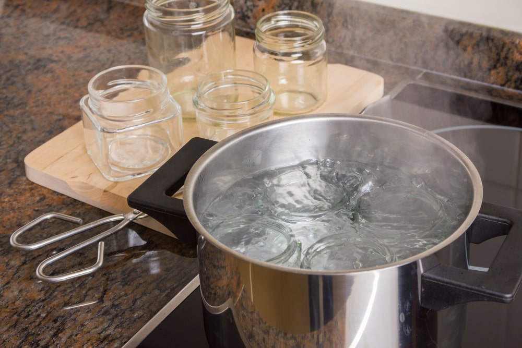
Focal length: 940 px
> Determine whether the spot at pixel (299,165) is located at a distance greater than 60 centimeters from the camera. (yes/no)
yes
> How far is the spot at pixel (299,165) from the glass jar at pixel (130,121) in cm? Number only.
18.8
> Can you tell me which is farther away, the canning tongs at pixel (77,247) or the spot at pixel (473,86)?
spot at pixel (473,86)
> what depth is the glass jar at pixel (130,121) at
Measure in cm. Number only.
83.4
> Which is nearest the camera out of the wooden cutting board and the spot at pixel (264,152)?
spot at pixel (264,152)
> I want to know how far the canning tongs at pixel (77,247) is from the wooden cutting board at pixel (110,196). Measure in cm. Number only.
7.6
